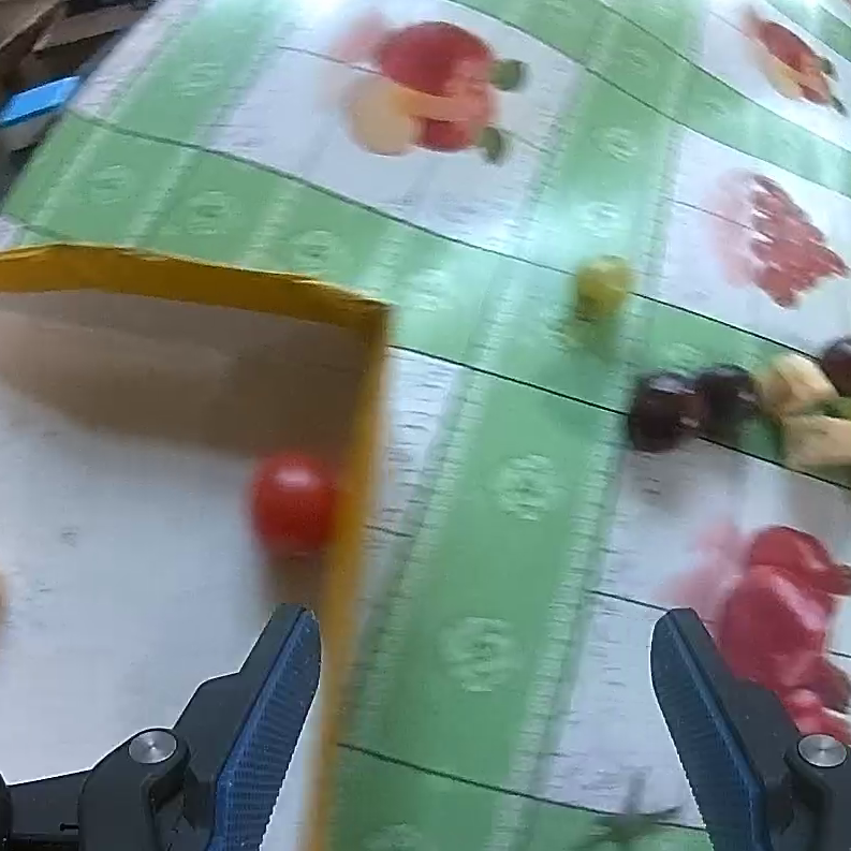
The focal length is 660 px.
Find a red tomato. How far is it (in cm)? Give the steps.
Location: (296, 500)
Opposite edges: (291, 561), (295, 451)
Size in pixels = sqrt((295 - 291)**2 + (561 - 451)**2) = 110 px
Actual size ~ 3.2 cm
Depth = focal length * actual size / size in pixels = 660 * 3.2 / 110 = 19.2 cm
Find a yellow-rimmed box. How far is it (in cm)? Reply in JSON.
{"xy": [138, 269], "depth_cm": 18.9}
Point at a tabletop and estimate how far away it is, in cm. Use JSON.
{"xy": [525, 493], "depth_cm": 22.2}
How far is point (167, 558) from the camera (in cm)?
19.1
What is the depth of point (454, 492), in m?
0.219
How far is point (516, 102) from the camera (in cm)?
28.7
